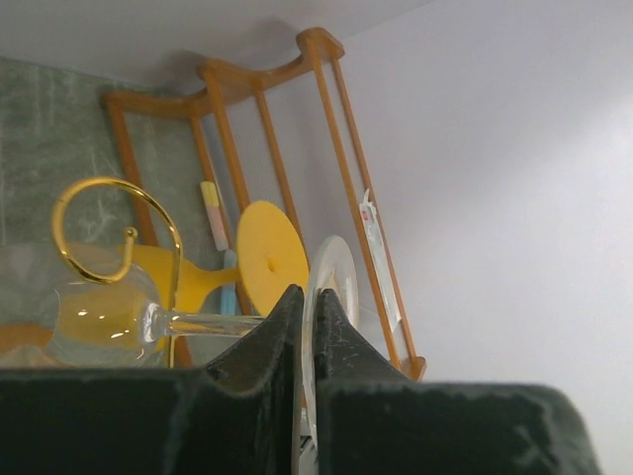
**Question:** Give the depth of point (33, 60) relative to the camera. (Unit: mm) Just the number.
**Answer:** 512

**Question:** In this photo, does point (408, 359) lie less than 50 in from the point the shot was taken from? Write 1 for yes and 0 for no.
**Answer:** 1

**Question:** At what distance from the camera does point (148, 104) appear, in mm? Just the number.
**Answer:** 634

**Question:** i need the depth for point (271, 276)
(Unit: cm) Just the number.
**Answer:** 24.1

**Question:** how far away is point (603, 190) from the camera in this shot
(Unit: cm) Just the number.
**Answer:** 60.4

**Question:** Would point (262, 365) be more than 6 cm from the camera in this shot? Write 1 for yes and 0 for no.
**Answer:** 1

